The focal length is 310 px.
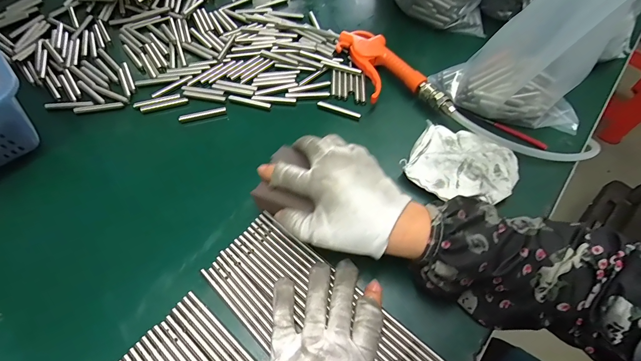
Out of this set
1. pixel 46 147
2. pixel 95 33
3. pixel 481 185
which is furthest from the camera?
pixel 95 33

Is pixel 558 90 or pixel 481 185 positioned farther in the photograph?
pixel 558 90

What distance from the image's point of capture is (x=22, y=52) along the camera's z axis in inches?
17.51

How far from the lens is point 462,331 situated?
0.279 metres

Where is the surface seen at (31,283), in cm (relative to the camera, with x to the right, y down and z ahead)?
(-28.2, 10.1, 30.5)

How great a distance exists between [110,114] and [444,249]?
0.420m

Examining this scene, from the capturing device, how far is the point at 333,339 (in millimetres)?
249

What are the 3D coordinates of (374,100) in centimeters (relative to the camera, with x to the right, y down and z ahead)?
(6.7, -9.9, 38.6)

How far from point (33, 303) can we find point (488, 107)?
0.524m

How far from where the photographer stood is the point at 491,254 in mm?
239

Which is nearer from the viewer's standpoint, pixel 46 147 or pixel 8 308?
pixel 8 308

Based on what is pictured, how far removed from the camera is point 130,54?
0.452 metres

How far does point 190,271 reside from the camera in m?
0.301

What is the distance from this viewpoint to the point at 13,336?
28.2 cm

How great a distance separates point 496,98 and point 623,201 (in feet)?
4.053

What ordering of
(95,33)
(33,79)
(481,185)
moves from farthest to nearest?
(95,33)
(33,79)
(481,185)

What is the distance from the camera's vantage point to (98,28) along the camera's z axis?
48.0 cm

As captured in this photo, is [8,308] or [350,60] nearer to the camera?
[8,308]

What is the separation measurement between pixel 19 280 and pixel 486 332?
1.456ft

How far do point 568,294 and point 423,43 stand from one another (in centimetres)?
40.4

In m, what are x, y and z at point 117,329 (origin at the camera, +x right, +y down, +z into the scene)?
(-0.181, 0.133, 0.279)

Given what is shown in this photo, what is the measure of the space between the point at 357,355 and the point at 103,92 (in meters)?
0.437

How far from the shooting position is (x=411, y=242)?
25.2cm
